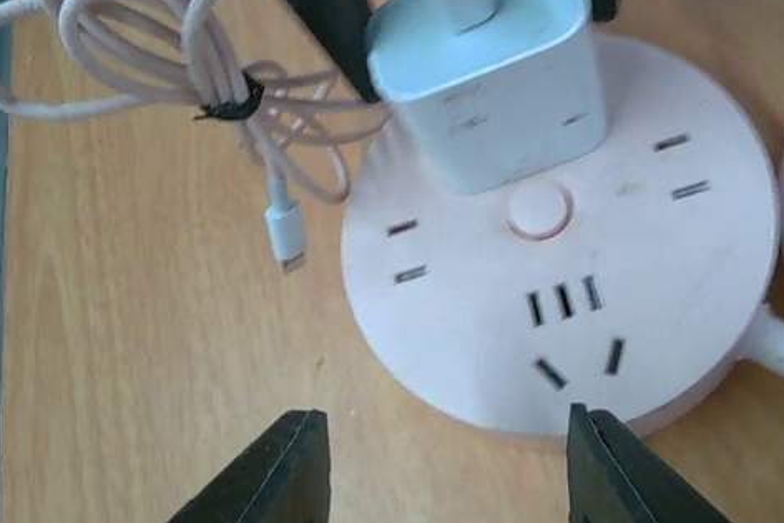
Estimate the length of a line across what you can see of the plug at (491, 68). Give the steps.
Real span: about 3.9 cm
Endpoints: (392, 105), (590, 33)
Apparent span = sqrt((590 - 392)^2 + (105 - 33)^2) = 211 px
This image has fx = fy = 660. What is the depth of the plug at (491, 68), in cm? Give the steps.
Distance from the camera = focal length * real span / apparent span = 660 * 3.9 / 211 = 12.2 cm
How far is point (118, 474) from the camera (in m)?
0.191
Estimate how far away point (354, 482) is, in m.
0.169
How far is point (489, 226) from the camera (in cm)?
15.4
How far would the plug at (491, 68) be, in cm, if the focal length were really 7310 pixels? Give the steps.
Distance from the camera = focal length * real span / apparent span = 7310 * 3.9 / 211 = 135.1 cm
